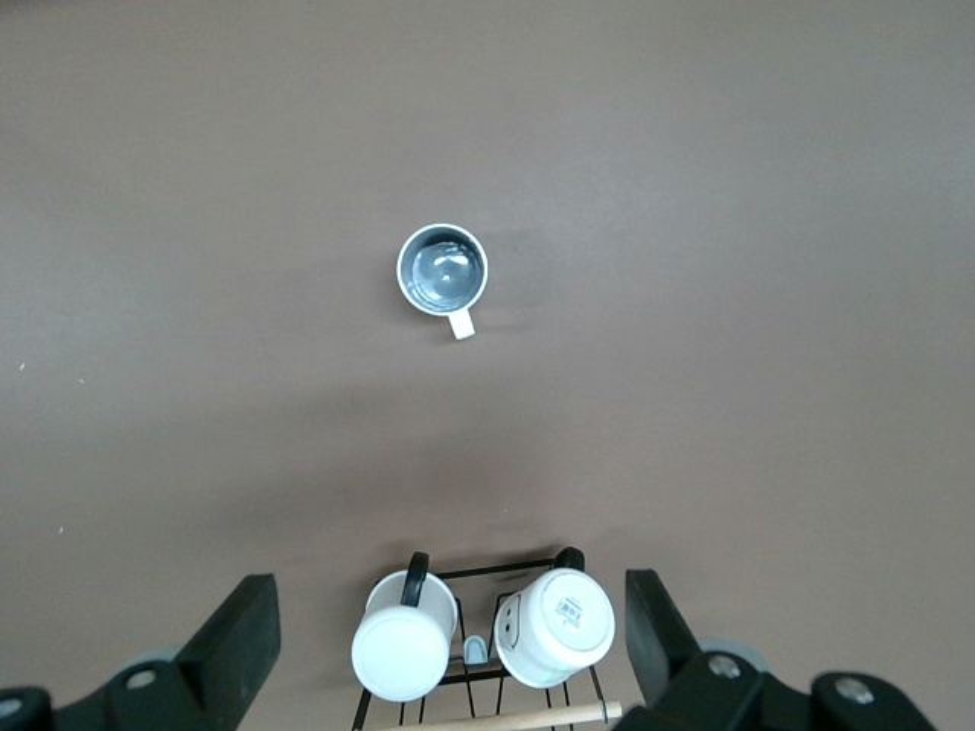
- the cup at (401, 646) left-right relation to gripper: Left.
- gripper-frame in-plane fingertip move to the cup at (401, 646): 0.065 metres to the left, then 0.225 metres down.
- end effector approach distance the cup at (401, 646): 0.329 metres.
